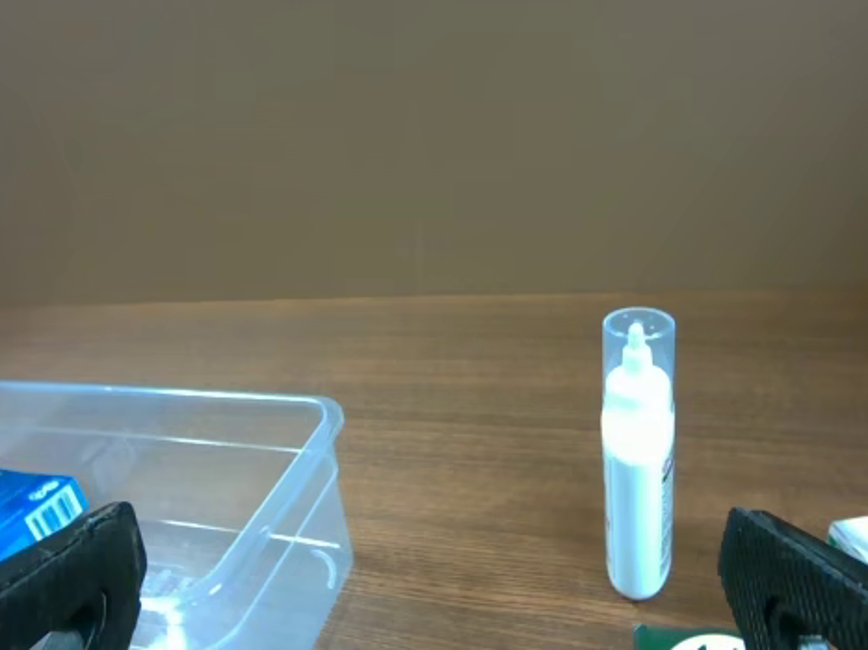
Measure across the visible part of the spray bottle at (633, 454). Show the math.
Physical span ≈ 2.8 cm
Edges: (604, 454), (671, 454)
Span in pixels = 671 - 604 = 67 px
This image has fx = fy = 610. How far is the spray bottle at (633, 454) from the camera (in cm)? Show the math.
Distance = focal length · physical span / span in pixels = 610 · 2.8 / 67 = 25.5 cm
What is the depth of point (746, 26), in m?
0.491
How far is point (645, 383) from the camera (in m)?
0.251
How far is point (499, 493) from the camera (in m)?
0.376
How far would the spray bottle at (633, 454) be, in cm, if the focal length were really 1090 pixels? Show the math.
Distance = focal length · physical span / span in pixels = 1090 · 2.8 / 67 = 45.6 cm
